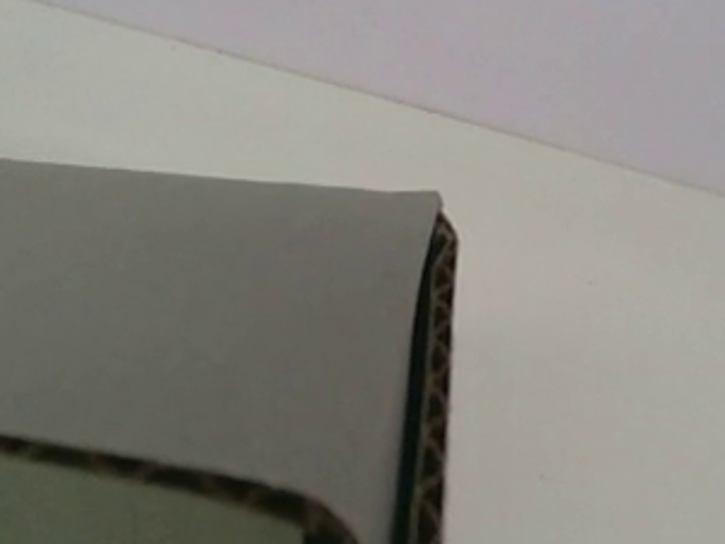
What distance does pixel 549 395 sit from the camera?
37.3 centimetres

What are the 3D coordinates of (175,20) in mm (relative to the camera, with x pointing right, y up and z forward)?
(-90, 120, 466)

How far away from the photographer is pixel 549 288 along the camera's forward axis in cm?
41.6

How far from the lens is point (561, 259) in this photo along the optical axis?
1.415ft

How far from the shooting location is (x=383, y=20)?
0.452 m

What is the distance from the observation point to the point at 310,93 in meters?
0.472

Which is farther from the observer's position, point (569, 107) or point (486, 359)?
point (569, 107)

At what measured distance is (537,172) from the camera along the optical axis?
470mm

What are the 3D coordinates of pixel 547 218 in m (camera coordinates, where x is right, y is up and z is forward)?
(0.087, 0.024, 0.448)

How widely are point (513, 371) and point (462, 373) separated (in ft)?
0.074

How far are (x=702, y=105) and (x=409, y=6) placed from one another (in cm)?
14.6

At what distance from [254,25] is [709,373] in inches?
10.41

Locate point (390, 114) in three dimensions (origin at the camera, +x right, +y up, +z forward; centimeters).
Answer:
(1.4, 7.7, 47.7)

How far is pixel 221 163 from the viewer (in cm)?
42.1

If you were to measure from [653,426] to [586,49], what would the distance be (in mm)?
180

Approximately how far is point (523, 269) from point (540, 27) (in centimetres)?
11.3

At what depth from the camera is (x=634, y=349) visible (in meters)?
0.403

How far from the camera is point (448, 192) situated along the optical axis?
0.443 metres

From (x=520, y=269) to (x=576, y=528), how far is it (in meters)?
0.128
